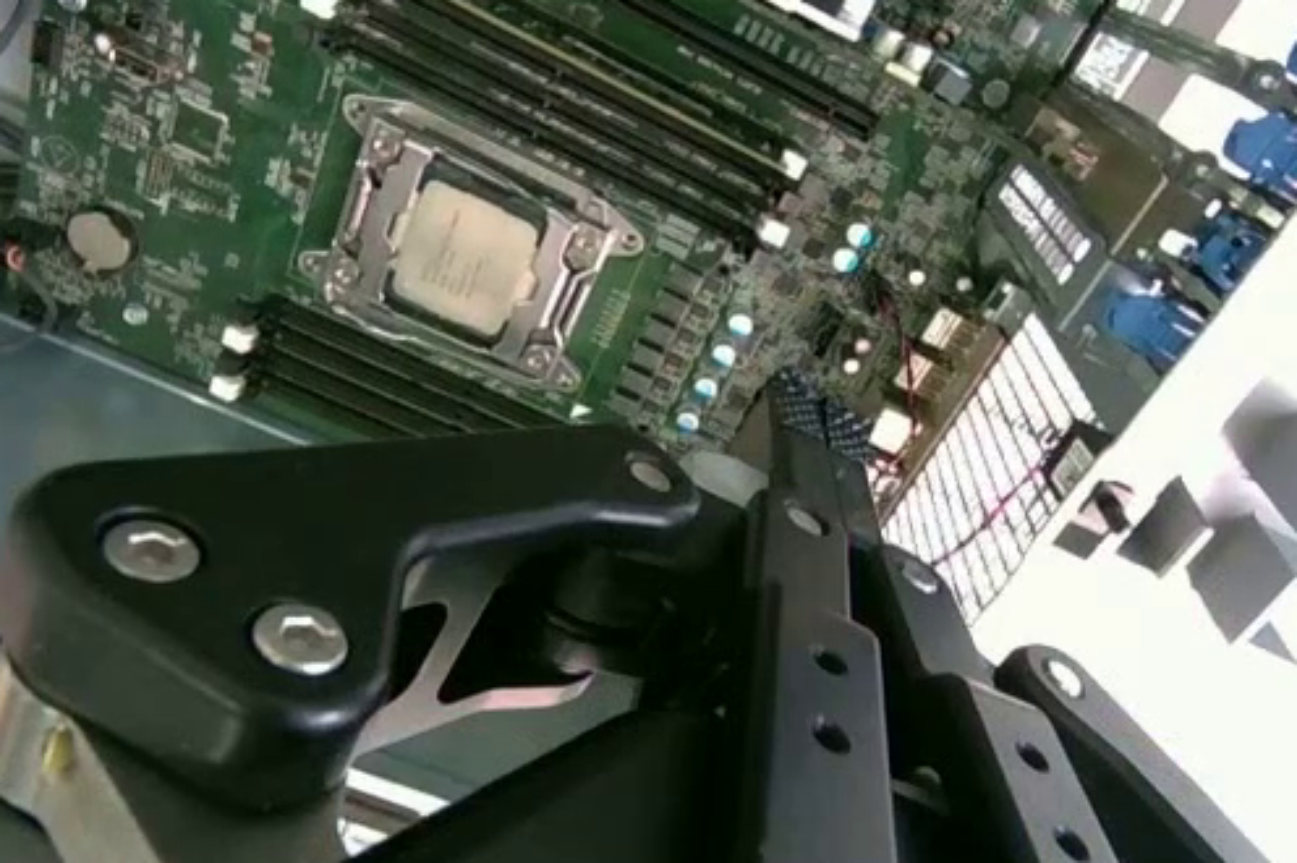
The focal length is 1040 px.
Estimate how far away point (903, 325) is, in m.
0.354
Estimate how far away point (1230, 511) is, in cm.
40.8
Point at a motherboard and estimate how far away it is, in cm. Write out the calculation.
Position in the image: (393, 163)
Endpoints: (24, 171), (997, 171)
Apparent size = 997 − 24 = 973 px
Real size ≈ 31.7 cm
Depth = focal length × real size / apparent size = 1040 × 31.7 / 973 = 33.9 cm
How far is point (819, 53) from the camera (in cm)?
31.1
